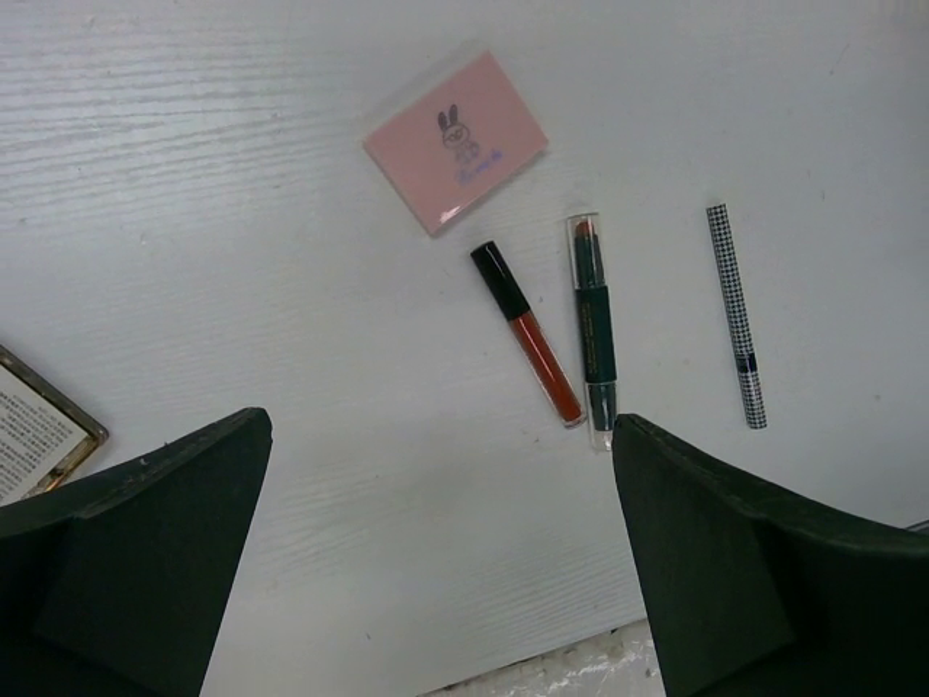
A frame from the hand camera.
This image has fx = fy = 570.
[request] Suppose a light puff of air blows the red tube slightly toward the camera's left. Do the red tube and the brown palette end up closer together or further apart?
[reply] Closer together.
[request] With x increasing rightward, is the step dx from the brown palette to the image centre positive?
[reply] Yes.
